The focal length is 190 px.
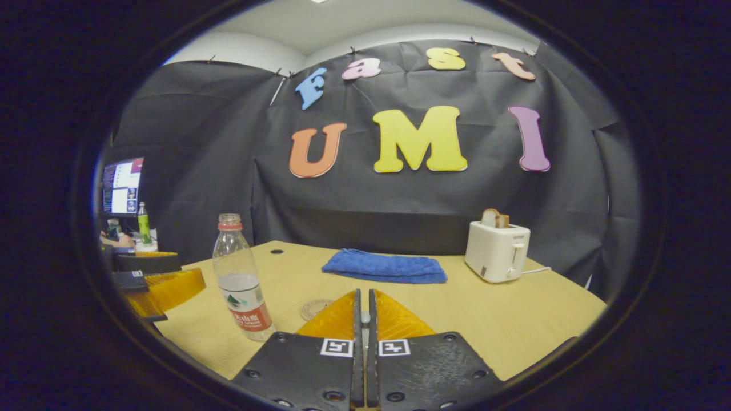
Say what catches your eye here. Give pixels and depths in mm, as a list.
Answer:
- bottle (243,279): 162 mm
- folded blue towel (384,266): 509 mm
- round coaster (315,308): 310 mm
- white toaster (497,251): 357 mm

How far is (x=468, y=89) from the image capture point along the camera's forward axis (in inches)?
21.71

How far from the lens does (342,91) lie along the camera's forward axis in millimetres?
816

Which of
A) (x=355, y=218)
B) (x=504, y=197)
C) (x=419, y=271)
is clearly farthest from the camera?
(x=355, y=218)

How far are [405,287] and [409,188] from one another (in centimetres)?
39.9

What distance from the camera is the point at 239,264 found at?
0.537ft

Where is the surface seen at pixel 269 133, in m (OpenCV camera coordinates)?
(-0.608, -0.542, 0.941)

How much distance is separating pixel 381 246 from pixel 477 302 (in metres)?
0.450

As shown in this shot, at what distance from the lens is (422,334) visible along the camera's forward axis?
0.072 m

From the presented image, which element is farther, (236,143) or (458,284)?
(236,143)

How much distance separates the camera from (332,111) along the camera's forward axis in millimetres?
831

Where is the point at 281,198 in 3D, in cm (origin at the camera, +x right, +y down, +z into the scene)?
(-43.7, -6.2, 87.0)

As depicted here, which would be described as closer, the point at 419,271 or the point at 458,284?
the point at 458,284

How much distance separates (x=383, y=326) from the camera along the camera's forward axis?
0.274ft

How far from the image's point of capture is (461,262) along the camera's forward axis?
552 mm

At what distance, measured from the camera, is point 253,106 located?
86.7cm

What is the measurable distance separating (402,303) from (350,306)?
286mm

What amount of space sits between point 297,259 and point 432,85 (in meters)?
1.015
